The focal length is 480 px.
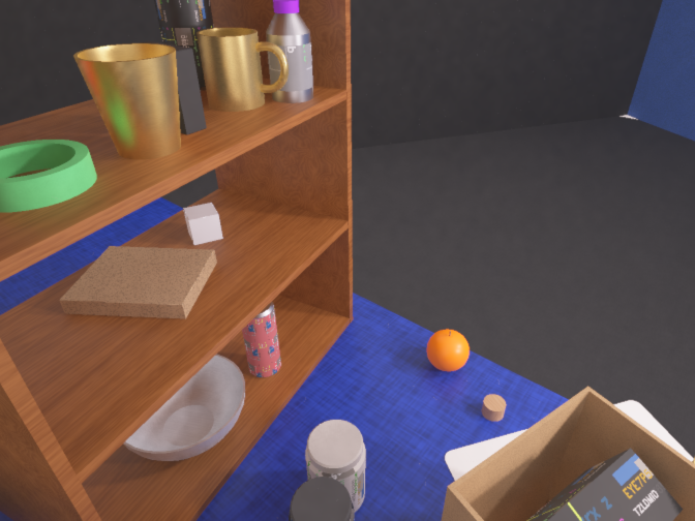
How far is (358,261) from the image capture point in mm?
2401

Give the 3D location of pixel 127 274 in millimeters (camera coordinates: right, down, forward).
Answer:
(-285, 18, 640)

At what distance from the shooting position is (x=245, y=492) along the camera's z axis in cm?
64.7

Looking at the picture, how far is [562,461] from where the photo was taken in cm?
56.4

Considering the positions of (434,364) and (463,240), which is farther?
(463,240)

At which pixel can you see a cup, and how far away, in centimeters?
(136, 96), 43.3 centimeters

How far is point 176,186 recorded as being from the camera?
1.463 feet

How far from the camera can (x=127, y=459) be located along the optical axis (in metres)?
0.679

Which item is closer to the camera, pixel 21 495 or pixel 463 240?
pixel 21 495

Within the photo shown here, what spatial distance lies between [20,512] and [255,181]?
55.7 cm

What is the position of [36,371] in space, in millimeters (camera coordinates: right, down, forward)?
(-333, 119, 532)

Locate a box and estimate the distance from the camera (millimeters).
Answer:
(141, 282), 625 millimeters

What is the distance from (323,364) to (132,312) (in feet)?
1.127

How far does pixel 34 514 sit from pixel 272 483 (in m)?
0.268

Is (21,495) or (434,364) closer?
(21,495)

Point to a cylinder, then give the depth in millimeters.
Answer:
(493,407), 724 millimeters

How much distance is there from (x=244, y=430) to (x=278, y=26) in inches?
21.66

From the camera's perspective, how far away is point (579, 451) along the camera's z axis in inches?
21.04

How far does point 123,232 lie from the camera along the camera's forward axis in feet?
4.013

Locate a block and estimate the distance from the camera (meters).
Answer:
[203, 223], 0.729 meters

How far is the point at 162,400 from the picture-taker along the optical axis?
1.654ft
